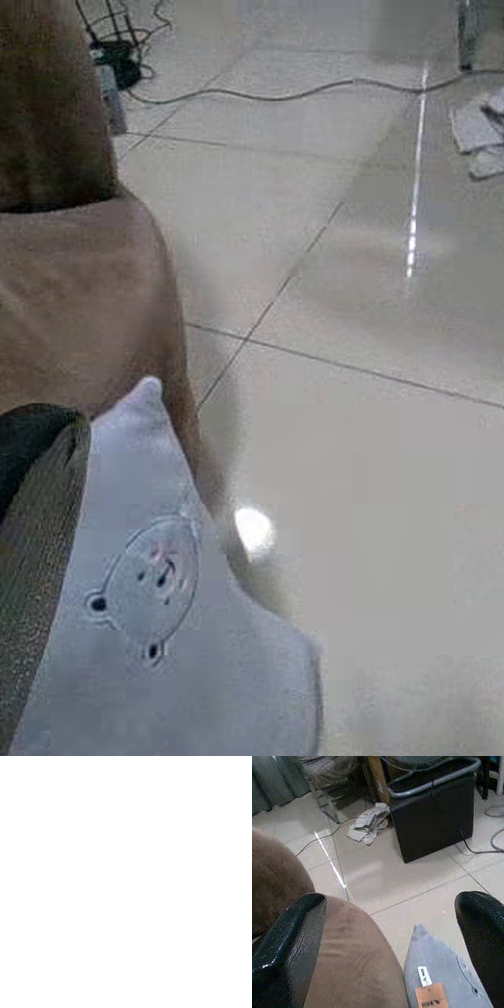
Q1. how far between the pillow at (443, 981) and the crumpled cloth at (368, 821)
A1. They're about 1139 mm apart.

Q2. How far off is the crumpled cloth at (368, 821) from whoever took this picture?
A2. It's about 1323 mm away.

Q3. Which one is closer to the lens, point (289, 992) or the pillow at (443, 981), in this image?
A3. Point (289, 992) is closer to the camera.

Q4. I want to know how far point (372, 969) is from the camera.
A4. About 364 mm.

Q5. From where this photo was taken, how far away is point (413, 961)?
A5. 355 mm, roughly.

